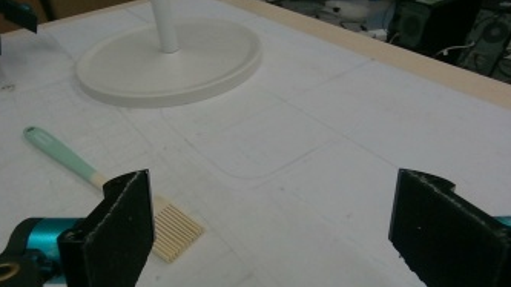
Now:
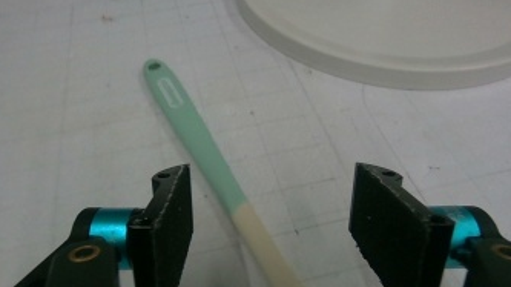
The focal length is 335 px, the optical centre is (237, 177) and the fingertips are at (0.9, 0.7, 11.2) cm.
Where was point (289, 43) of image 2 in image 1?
[114, 98]
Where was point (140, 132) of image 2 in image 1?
[29, 163]
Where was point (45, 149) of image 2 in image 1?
out of view
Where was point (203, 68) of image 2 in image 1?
[64, 124]
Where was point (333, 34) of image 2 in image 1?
[138, 87]
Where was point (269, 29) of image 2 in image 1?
[101, 94]
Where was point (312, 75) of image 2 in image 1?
[131, 111]
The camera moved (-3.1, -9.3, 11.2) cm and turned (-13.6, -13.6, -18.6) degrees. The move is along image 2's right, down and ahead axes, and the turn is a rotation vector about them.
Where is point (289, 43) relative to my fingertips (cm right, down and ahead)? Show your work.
Same point in image 1: (114, 98)
Lens distortion: small
With the camera's turn undone = (114, 98) rotated by (13.6, 13.6, 18.6) degrees = (236, -11)
Disparity in y = -11 - 43 = -54 px
Pixels from centre = -11 - 177 = -188 px
Depth = (focal length · move down - pixels from centre · move ahead) / disparity = (335 · (-9.3) - (-188) · 11.2) / (-54) = (-3115.5 - (-2105.6)) / (-54) = -1009.9 / (-54) = 18.7 cm
Right of the camera = (x - centre x) · depth / focal length = (289 - 237) · 18.7 / 335 = 2.9 cm
Down from the camera = (y - centre y) · depth / focal length = (43 - 177) · 18.7 / 335 = -7.5 cm
Offset = (right, down, depth) - fingertips = (2.9, -7.5, 18.7) - (0.9, 0.7, 11.2) = (2.0, -8.2, 7.5) cm
Is that point where the fingertips would close? no
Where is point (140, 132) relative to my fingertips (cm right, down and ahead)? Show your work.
Same point in image 1: (29, 163)
Lens distortion: small
With the camera's turn undone = (29, 163) rotated by (13.6, 13.6, 18.6) degrees = (144, 37)
Disparity in y = 37 - 132 = -95 px
Pixels from centre = 37 - 177 = -140 px
Depth = (focal length · move down - pixels from centre · move ahead) / disparity = (335 · (-9.3) - (-140) · 11.2) / (-95) = (-3115.5 - (-1568)) / (-95) = -1547.5 / (-95) = 16.3 cm
Right of the camera = (x - centre x) · depth / focal length = (140 - 237) · 16.3 / 335 = -4.7 cm
Down from the camera = (y - centre y) · depth / focal length = (132 - 177) · 16.3 / 335 = -2.2 cm
Offset = (right, down, depth) - fingertips = (-4.7, -2.2, 16.3) - (0.9, 0.7, 11.2) = (-5.6, -2.9, 5.1) cm
Is that point where the fingertips would close? no
